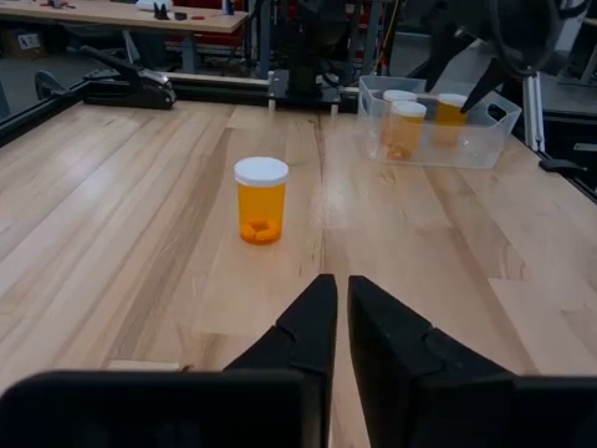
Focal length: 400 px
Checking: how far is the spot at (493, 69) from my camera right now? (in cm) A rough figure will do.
44 centimeters

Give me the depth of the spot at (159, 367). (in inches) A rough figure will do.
10 inches

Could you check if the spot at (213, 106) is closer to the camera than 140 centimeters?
yes

